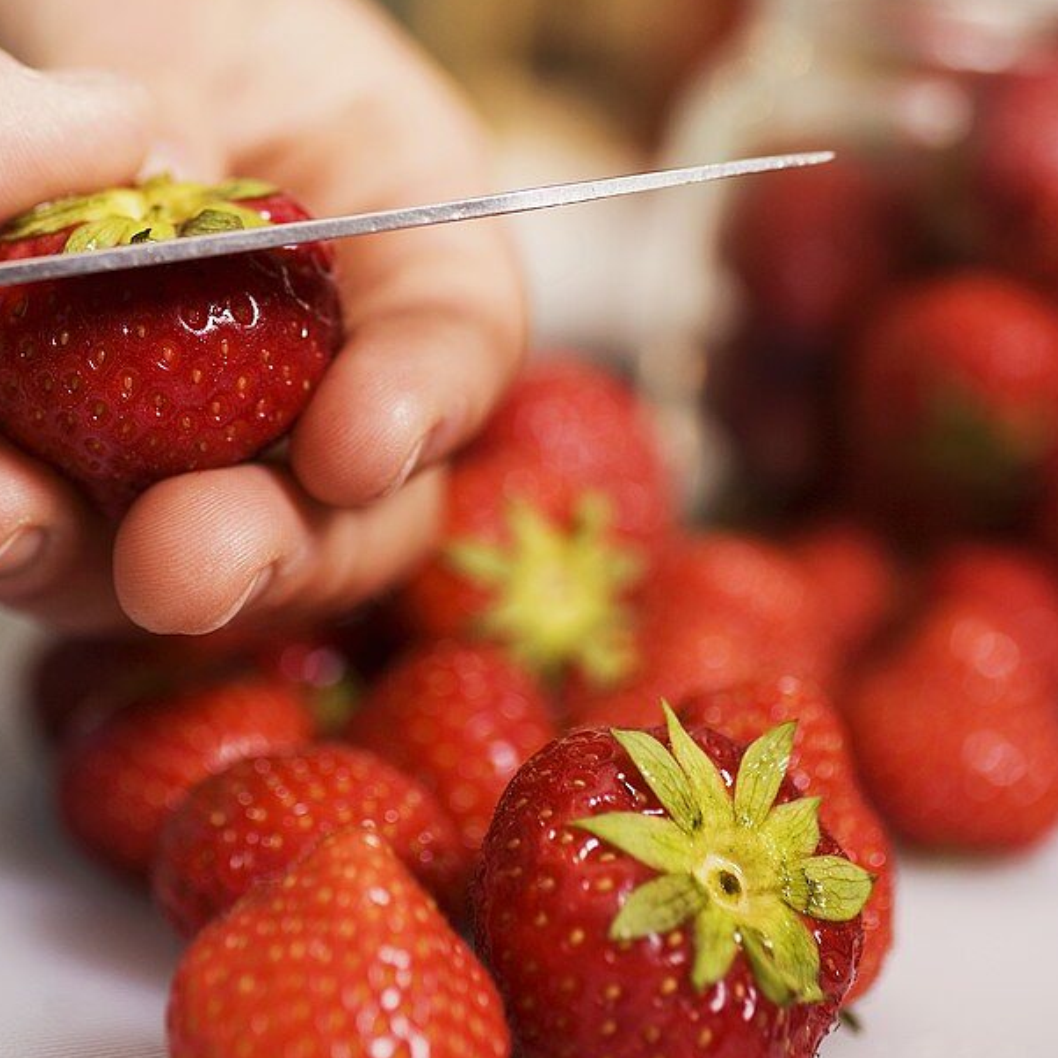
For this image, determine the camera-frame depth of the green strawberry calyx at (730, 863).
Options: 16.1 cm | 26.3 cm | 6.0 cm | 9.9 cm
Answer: 26.3 cm
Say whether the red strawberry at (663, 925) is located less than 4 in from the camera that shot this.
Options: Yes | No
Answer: No
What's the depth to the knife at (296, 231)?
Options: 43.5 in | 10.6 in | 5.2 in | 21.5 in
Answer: 10.6 in
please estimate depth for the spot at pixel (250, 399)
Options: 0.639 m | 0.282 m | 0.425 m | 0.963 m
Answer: 0.282 m
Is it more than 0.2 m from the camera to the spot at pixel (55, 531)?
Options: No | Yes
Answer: Yes
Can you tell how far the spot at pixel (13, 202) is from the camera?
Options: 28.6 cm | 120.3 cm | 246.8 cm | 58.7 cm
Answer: 28.6 cm
